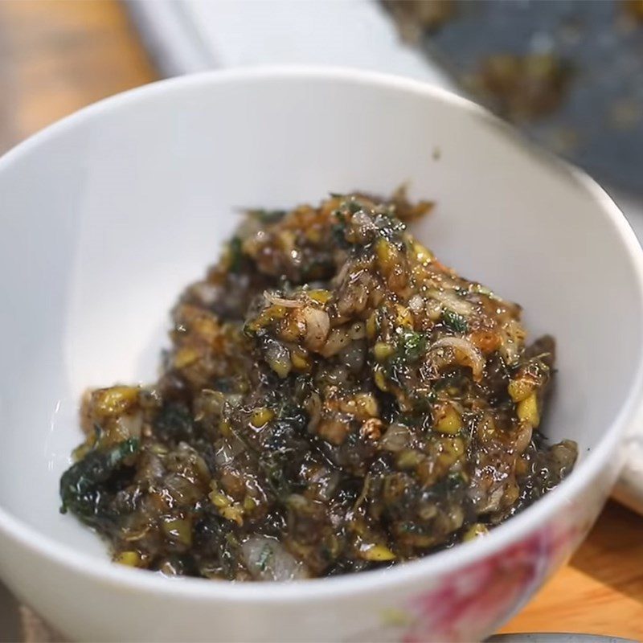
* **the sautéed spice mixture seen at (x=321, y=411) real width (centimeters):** 8
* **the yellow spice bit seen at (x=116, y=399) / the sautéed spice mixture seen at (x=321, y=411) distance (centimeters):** 4
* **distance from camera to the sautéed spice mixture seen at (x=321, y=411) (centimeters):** 20
